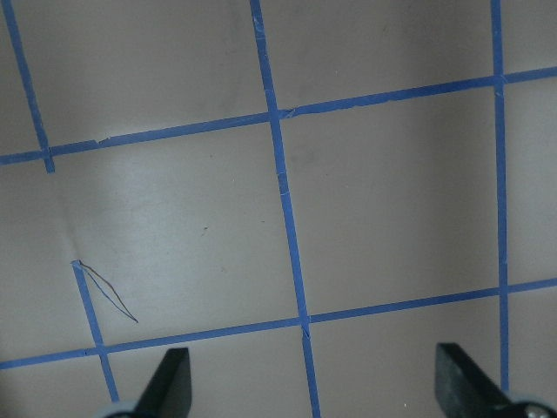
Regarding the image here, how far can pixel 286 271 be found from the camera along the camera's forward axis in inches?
18.41

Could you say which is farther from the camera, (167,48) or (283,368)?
(283,368)

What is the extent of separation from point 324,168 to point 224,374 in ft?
0.913

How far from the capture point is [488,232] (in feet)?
1.515

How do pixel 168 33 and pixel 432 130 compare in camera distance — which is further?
pixel 432 130

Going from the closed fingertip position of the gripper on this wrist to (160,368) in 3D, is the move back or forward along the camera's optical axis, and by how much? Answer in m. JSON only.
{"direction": "back", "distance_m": 0.032}

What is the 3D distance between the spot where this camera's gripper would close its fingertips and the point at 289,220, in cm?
29.7

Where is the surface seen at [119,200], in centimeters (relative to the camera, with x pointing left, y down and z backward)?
(17.6, -0.9, -44.4)

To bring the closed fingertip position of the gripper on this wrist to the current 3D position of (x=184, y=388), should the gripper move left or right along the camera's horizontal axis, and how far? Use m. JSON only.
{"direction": "left", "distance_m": 0.044}

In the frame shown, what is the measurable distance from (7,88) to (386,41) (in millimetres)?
392

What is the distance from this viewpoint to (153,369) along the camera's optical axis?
1.620 ft

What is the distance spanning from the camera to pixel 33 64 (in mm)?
410

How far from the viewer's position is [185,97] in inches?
16.55

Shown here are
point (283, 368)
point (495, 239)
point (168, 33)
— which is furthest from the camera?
point (283, 368)

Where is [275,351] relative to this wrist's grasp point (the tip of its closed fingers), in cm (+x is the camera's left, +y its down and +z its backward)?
(1.8, 11.5, -33.1)

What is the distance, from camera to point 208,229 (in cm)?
45.4

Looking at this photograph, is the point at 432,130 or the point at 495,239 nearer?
the point at 432,130

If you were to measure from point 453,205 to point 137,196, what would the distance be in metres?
0.351

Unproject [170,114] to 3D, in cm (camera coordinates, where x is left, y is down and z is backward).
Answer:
(11.5, -9.9, -42.4)

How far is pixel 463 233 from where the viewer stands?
18.17 inches

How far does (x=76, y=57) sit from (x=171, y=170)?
14.5 cm

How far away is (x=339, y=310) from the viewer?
1.576 feet

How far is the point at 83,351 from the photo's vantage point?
1.591 feet

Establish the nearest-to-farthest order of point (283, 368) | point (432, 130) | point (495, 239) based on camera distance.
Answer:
point (432, 130), point (495, 239), point (283, 368)

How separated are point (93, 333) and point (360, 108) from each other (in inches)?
15.81

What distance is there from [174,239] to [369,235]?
8.68 inches

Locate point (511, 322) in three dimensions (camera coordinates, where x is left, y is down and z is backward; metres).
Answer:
(-0.280, 0.138, -0.489)
